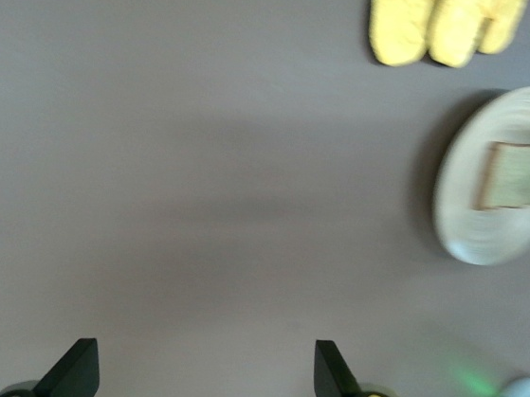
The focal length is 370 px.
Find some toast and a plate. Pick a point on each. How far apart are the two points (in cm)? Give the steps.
Toast: at (510, 176), depth ≈ 63.9 cm
Plate: at (466, 229), depth ≈ 63.8 cm
Gap across the image ≈ 12.3 cm
Depth gap = 63.9 - 63.8 = 0.1 cm
Straight-line distance = sqrt(gap across the image^2 + depth gap^2) = sqrt(12.3^2 + 0.1^2) = 12.3 cm
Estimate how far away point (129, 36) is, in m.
0.404
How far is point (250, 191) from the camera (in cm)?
51.0
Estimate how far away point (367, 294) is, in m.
0.642
